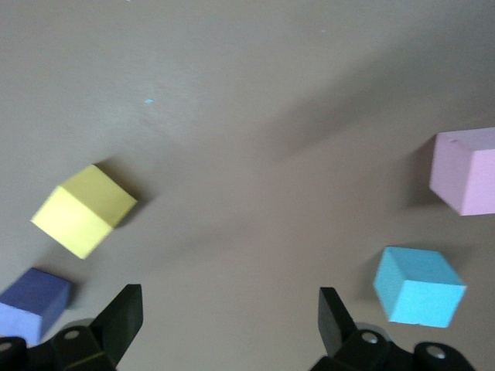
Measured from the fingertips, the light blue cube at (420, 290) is 0.234 m away.
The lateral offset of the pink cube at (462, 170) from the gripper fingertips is 0.194 m right.
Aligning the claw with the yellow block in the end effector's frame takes 0.150 m left and 0.032 m up.
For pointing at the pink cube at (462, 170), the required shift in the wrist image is up.
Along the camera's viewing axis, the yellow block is 0.290 m out.
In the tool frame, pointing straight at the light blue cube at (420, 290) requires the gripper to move down.
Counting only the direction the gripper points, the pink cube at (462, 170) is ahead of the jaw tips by 0.099 m.
